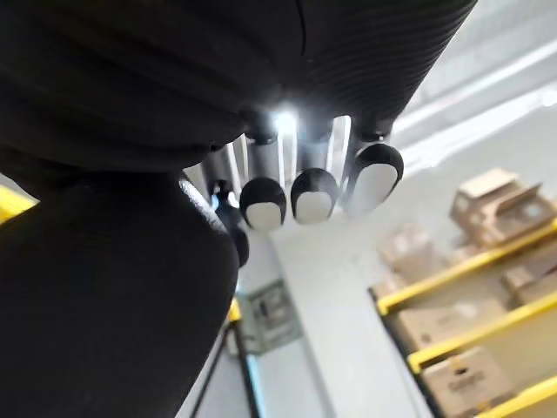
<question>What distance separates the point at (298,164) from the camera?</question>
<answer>0.123 m</answer>
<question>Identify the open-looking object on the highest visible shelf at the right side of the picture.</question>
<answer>It is a cardboard box.</answer>
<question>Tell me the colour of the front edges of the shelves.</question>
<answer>The front edges of the shelves are yellow.</answer>
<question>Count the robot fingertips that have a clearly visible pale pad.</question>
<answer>Three fingertips have a clearly visible pale pad.</answer>
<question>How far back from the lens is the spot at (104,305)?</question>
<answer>0.068 m</answer>
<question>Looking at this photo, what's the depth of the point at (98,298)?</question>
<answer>0.067 m</answer>
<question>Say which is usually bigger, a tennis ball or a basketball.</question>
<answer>A basketball is usually bigger than a tennis ball.</answer>
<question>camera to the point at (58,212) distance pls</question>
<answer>0.072 m</answer>
